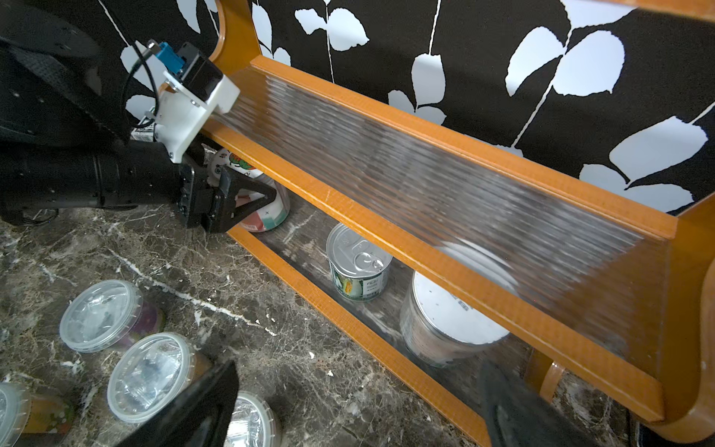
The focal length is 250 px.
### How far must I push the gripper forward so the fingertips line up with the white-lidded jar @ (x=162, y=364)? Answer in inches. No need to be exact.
4 inches

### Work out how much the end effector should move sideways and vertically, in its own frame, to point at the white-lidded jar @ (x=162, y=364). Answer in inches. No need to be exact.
left by 7 inches, then down by 5 inches

